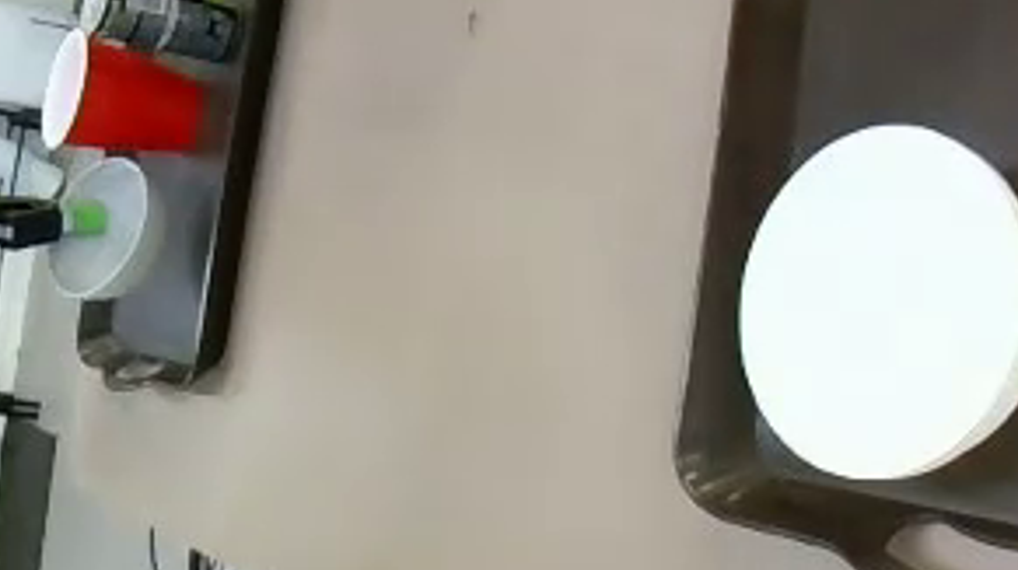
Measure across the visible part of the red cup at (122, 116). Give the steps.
True size ≈ 8.1 cm
Opposite edges: (119, 152), (129, 51)
Size in the image = √((129 − 119)² + (152 − 51)²) = 101 px
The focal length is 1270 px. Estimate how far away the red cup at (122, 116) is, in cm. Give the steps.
Distance from the camera = focal length × true size / size in the image = 1270 × 8.1 / 101 = 101.9 cm
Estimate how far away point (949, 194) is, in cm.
36.7
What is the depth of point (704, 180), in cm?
52.9
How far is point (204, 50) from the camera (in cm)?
93.9
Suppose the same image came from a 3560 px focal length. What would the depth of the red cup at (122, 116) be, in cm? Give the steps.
Distance from the camera = focal length × true size / size in the image = 3560 × 8.1 / 101 = 285.5 cm
